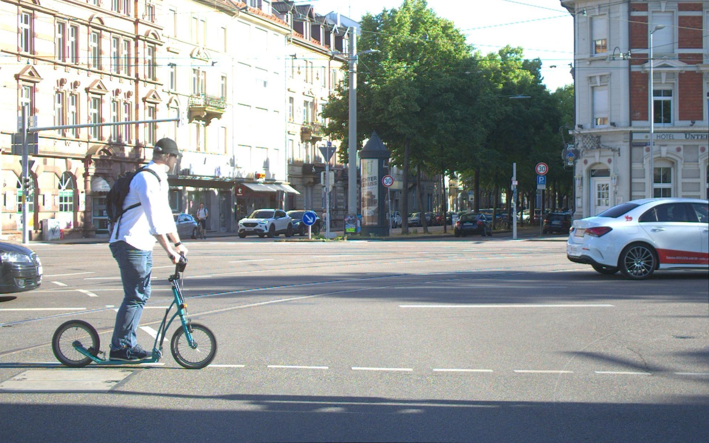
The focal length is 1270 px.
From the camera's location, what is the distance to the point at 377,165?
214ft

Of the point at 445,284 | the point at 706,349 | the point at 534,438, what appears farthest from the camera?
the point at 445,284

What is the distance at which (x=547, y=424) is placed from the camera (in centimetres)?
857

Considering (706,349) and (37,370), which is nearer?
(37,370)

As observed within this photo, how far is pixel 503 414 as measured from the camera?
8899 mm

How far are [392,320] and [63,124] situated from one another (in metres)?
45.5

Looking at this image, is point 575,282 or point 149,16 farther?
point 149,16

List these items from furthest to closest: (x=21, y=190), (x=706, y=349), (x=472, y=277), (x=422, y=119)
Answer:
(x=422, y=119), (x=21, y=190), (x=472, y=277), (x=706, y=349)

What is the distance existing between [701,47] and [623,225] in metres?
37.9

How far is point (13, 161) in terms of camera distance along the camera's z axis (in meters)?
59.2

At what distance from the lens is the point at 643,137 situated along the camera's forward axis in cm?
5741

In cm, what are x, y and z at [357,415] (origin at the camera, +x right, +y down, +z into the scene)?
(4, 135, 864)

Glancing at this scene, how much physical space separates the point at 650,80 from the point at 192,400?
51092 millimetres

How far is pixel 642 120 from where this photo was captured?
2264 inches

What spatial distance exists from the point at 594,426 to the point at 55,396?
383 cm

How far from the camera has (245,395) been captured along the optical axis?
368 inches

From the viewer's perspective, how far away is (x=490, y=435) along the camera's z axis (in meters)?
8.07

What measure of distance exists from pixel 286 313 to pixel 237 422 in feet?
24.1

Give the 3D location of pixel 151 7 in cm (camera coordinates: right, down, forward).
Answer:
(-1167, -1213, 7365)

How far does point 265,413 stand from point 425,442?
1388 mm

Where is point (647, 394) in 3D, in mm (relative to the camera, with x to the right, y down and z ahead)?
(2304, 1370, 9856)

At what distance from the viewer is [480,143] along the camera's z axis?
69983mm

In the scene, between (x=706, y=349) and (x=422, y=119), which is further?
(x=422, y=119)
